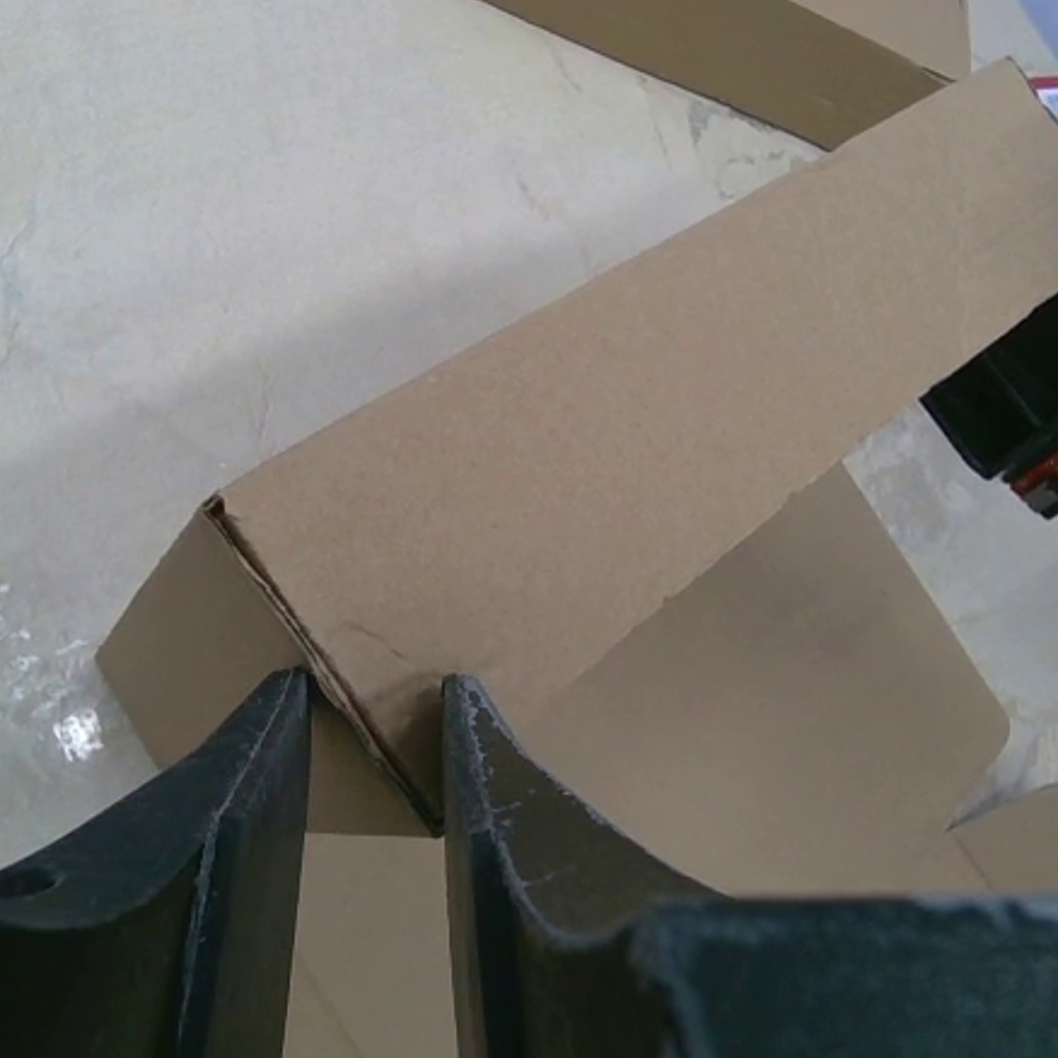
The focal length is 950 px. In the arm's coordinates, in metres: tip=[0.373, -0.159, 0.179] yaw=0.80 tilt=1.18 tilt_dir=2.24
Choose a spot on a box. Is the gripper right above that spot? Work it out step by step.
Box: pixel (815, 39)
Spot straight below the gripper: (374, 692)
Error right in the picture ≈ 0.243 m
Error up in the picture ≈ 0.338 m
Picture right, in the arm's axes = (cos(yaw), sin(yaw)) = (cos(0.80), sin(0.80)) = (0.697, 0.717)
Picture up, in the arm's axes = (-sin(yaw), cos(yaw)) = (-0.717, 0.697)
Move = error right × picture right + error up × picture up = 0.243 × (0.697, 0.717) + 0.338 × (-0.717, 0.697) = (-0.073, 0.410) m
Target = tip + move = (0.373, -0.159) + (-0.073, 0.410) = (0.300, 0.251) m
Distance to move = √((-0.073)² + 0.410²) = 0.416 m
Lined up (within 0.02 m)? 0.416 ≥ 0.02, so no
